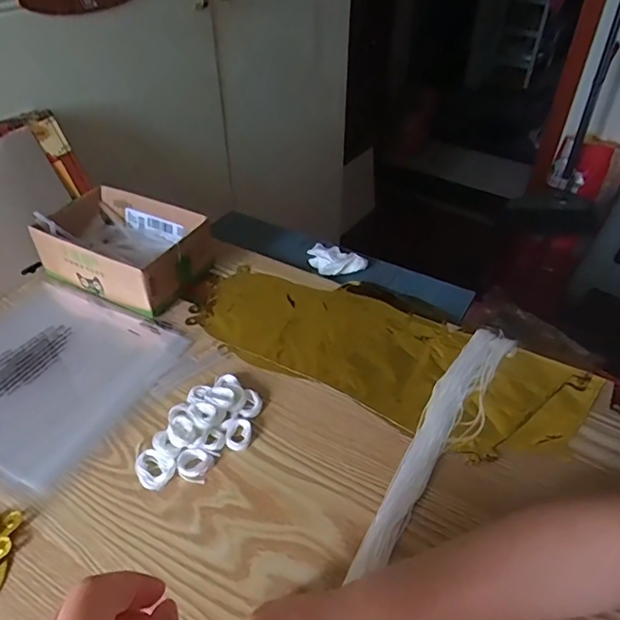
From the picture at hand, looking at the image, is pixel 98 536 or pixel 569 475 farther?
pixel 569 475

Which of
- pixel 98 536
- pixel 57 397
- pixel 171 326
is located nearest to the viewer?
pixel 98 536

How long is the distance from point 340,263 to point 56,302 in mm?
358

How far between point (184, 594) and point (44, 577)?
106mm

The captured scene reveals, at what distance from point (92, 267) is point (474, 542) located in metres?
0.486

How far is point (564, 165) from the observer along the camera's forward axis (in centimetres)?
228.9

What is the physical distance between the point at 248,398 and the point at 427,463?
0.176m

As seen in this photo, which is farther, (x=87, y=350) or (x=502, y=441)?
(x=87, y=350)

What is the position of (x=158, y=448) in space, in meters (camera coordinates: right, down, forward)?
(-0.135, 0.123, 0.443)

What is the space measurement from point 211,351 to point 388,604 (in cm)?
32.3

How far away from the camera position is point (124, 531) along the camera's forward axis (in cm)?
39.4

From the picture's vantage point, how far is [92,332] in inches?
22.12

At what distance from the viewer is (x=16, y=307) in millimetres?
602

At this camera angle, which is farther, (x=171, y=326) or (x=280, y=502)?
(x=171, y=326)

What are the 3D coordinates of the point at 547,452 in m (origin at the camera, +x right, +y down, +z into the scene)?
(0.216, 0.129, 0.453)

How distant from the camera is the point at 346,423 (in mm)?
474

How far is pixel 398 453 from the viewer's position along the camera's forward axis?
44.9 cm

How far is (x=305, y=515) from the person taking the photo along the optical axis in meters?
0.406

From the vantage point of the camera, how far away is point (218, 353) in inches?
21.46

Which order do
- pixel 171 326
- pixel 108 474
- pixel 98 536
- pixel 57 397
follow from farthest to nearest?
pixel 171 326
pixel 57 397
pixel 108 474
pixel 98 536

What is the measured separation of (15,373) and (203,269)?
0.794 feet

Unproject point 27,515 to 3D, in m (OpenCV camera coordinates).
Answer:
(-0.227, 0.166, 0.401)

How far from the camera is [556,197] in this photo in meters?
2.034
